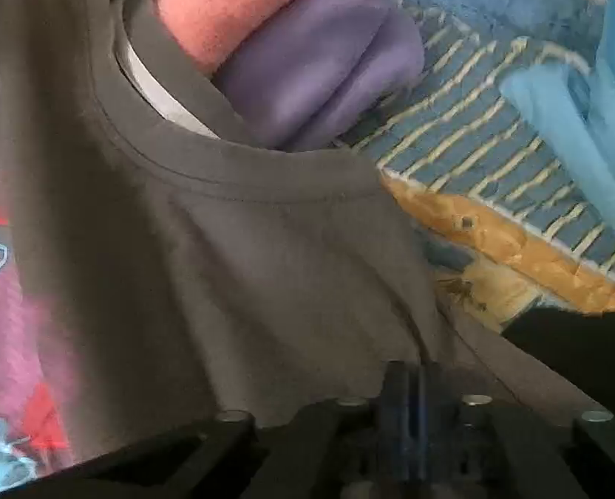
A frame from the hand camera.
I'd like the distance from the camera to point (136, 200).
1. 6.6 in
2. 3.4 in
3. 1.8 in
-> 1
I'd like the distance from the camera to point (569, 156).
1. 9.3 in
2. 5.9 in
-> 1
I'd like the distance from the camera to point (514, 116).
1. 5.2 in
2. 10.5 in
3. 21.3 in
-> 2
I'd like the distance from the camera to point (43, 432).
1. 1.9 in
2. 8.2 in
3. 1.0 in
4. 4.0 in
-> 2
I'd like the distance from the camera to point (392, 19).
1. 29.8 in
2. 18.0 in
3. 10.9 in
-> 3
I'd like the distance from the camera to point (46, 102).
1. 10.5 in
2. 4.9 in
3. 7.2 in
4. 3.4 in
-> 3
